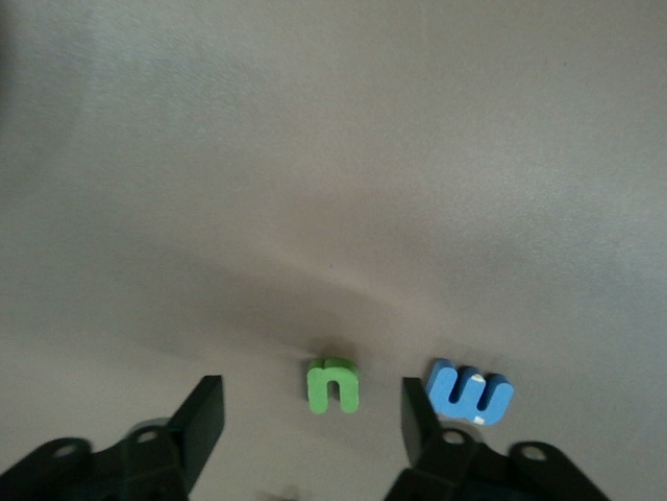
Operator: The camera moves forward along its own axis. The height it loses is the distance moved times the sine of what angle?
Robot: 76 degrees
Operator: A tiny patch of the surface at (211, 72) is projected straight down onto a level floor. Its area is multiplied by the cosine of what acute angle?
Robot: 0 degrees
